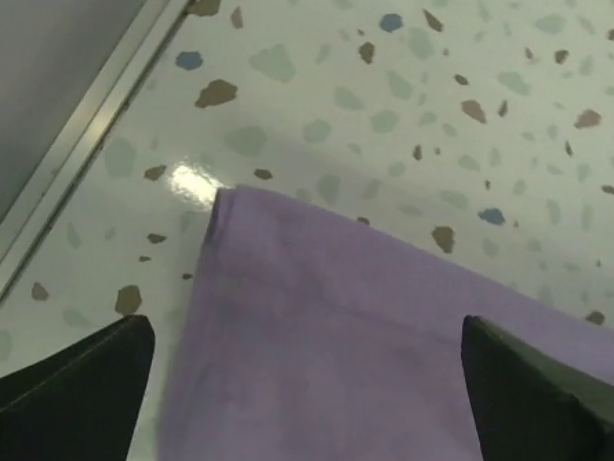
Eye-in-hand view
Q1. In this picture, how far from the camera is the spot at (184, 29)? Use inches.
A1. The range from the camera to the spot at (184, 29) is 12.9 in.

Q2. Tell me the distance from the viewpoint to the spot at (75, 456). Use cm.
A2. The distance from the camera to the spot at (75, 456) is 10.4 cm.

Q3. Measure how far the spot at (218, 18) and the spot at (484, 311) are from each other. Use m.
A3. The spot at (218, 18) and the spot at (484, 311) are 0.252 m apart.

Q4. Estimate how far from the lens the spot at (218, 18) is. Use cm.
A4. The spot at (218, 18) lies at roughly 33.1 cm from the camera.

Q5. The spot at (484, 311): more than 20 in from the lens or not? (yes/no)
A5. No

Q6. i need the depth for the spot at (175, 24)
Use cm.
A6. Seen from the camera, the spot at (175, 24) lies at a depth of 32.6 cm.

